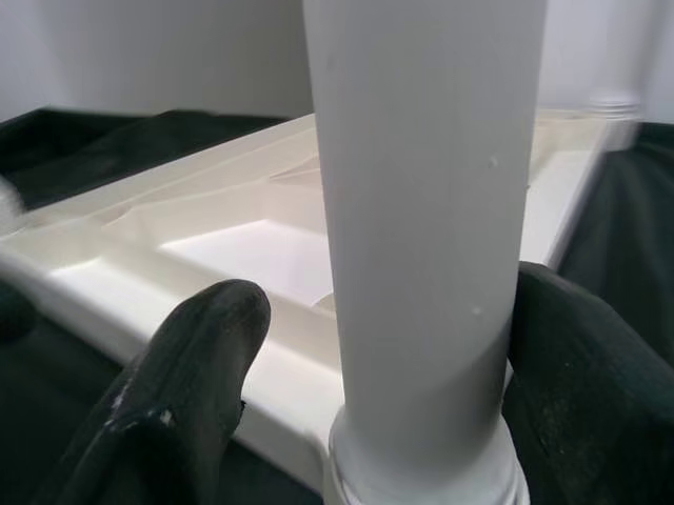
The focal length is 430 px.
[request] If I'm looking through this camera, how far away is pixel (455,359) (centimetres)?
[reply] 7.4 centimetres.
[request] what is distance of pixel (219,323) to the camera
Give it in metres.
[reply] Looks like 0.075 metres.
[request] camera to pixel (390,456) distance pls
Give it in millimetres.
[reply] That's 84 millimetres.
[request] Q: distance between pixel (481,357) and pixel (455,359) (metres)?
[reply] Estimated: 0.006 metres.
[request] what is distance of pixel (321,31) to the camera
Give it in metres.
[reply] Close to 0.062 metres.
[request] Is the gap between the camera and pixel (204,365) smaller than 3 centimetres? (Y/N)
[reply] N
